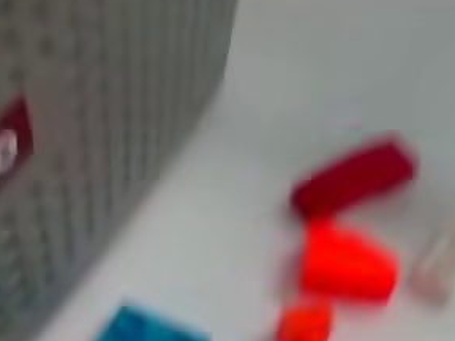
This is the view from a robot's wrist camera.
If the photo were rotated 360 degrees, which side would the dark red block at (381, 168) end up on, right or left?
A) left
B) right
B
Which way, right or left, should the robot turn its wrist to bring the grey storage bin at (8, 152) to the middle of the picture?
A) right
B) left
B
